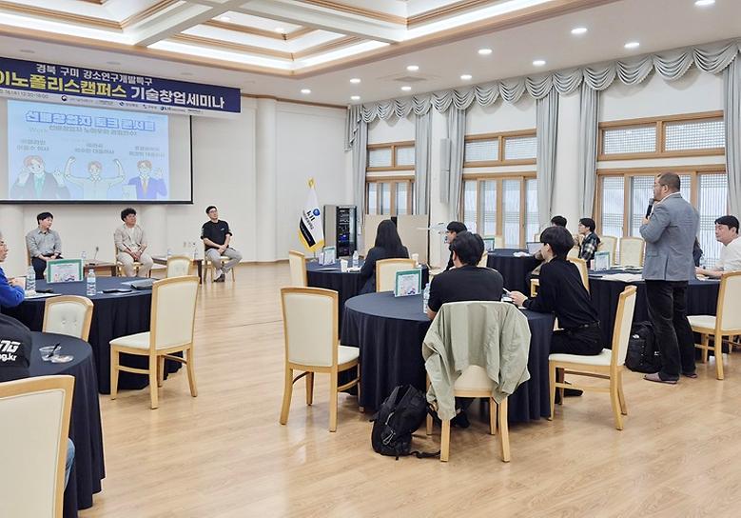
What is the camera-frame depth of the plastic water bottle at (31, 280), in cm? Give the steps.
Edges: (30, 265), (30, 295)
Real span parallel to the image plane ≈ 22.8 cm
Span in the image = 295 − 265 = 30 px
Focal length ≈ 680 px
Depth = focal length × real span / span in the image = 680 × 22.8 / 30 = 516.8 cm
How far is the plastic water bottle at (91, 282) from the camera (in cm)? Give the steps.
Edges: (91, 268), (91, 296)
Real span parallel to the image plane ≈ 22.3 cm
Span in the image = 296 − 268 = 28 px
Depth = focal length × real span / span in the image = 680 × 22.3 / 28 = 541.6 cm
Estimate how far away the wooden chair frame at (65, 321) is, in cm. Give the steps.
Edges: (43, 318), (92, 318)
Real span parallel to the image plane ≈ 28.1 cm
Span in the image = 92 − 43 = 49 px
Depth = focal length × real span / span in the image = 680 × 28.1 / 49 = 390.0 cm
